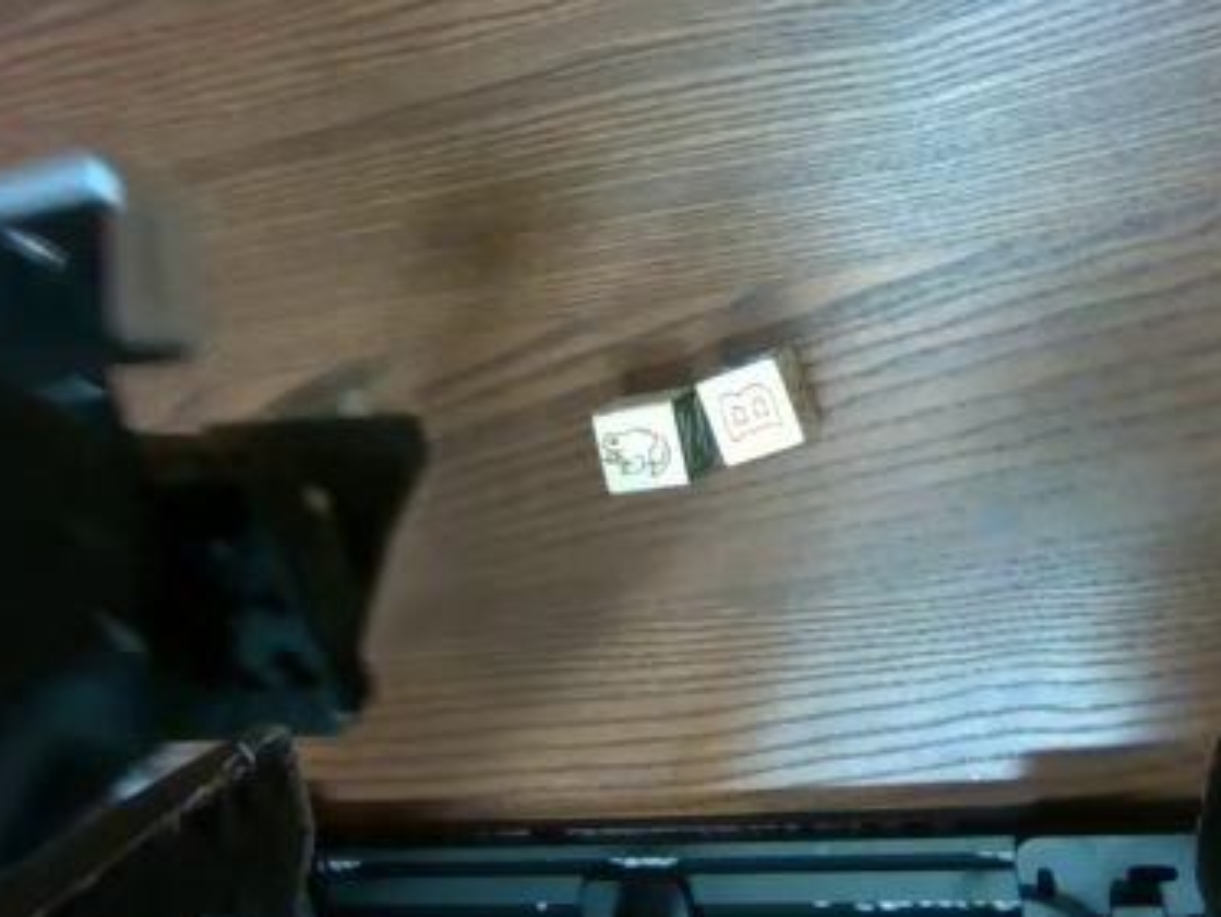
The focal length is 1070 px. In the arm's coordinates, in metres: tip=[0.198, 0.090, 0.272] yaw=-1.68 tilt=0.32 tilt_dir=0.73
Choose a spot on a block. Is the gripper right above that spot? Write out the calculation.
Block: pixel (751, 397)
Going straight down, the gripper lands at: (947, 327)
Offset right in the picture ≈ -0.062 m
Offset up in the picture ≈ -0.023 m
Picture right, in the arm's axes = (cos(yaw), sin(yaw)) = (cos(-1.68), sin(-1.68)) = (-0.109, -0.994)
Picture up, in the arm's axes = (-sin(yaw), cos(yaw)) = (0.994, -0.109)
Move = offset right × picture right + offset up × picture up = -0.062 × (-0.109, -0.994) + (-0.023) × (0.994, -0.109) = (-0.016, 0.064) m
Goal = tip + move = (0.198, 0.090) + (-0.016, 0.064) = (0.182, 0.154) m
Distance to move = √((-0.016)² + 0.064²) = 0.066 m
Lined up (within 0.02 m)? 0.066 ≥ 0.02, so no
